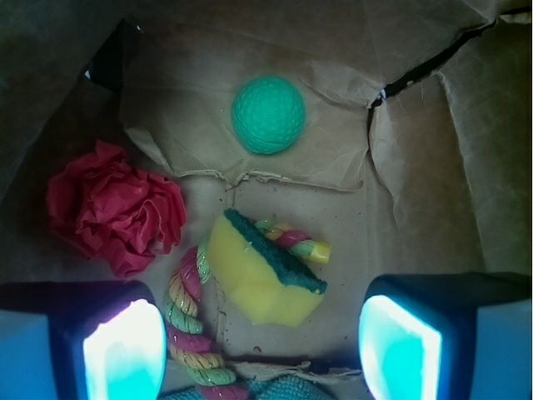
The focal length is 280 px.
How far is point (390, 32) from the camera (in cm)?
12.2
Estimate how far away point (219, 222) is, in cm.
13.2
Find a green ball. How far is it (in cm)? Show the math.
Pixel: (269, 108)
Edges: (268, 77), (268, 153)
Apparent span = 153 - 77 = 76 px
True span ~ 3.9 cm
Distance = focal length * true span / apparent span = 280 * 3.9 / 76 = 14.4 cm
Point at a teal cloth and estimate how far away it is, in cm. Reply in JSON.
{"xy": [287, 387], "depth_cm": 13.7}
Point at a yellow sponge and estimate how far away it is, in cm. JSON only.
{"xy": [269, 283], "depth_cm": 11.0}
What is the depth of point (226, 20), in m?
0.136
